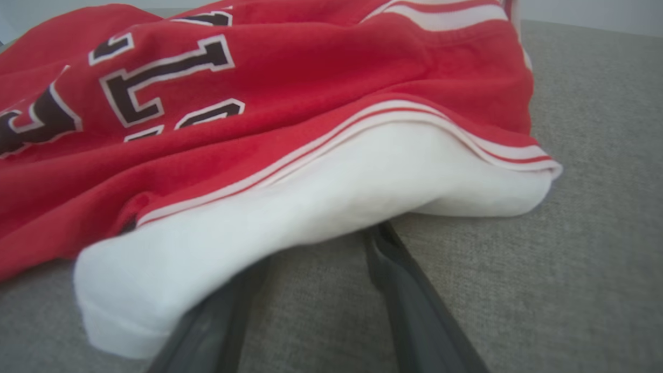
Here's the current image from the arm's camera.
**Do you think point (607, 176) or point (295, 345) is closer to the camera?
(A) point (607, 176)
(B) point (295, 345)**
B

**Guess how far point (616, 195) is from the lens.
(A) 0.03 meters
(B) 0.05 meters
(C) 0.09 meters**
C

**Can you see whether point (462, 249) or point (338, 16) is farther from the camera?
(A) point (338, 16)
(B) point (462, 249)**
A

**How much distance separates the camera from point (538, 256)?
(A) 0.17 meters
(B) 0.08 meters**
B

